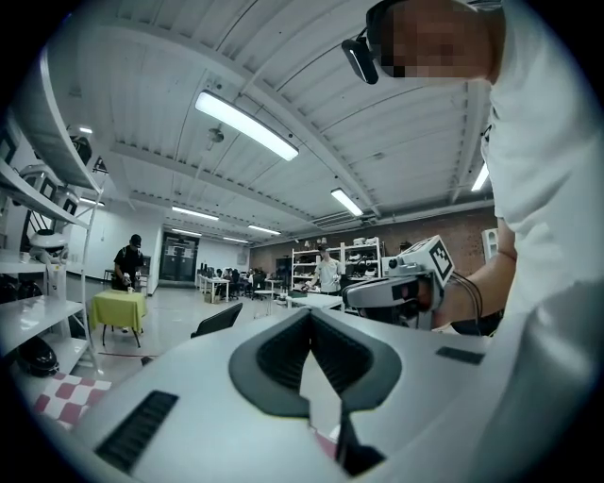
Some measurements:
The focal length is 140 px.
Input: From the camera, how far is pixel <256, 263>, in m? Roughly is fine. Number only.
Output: 5.3
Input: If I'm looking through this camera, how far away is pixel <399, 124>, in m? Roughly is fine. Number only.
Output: 1.3
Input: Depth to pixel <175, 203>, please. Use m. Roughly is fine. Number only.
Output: 3.3
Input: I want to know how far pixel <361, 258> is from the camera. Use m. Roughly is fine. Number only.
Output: 3.6
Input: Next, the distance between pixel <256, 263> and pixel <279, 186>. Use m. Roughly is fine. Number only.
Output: 3.5
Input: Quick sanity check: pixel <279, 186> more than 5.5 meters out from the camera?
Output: no
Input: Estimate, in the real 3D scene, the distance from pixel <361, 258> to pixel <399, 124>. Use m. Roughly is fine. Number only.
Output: 3.0
